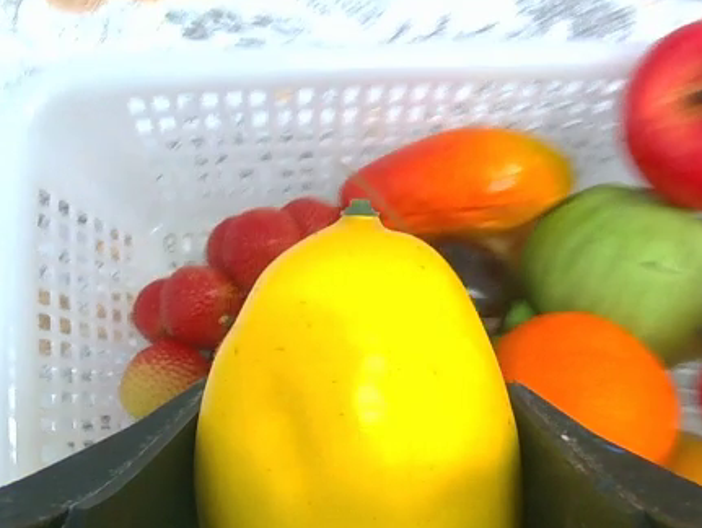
Along the viewing direction, how far away is pixel (x=611, y=274)?
about 25.9 cm

Along the viewing direction, how far away is pixel (x=471, y=48)?
about 28.7 cm

Along the viewing direction, how far away is pixel (x=150, y=501)?
about 8.8 cm

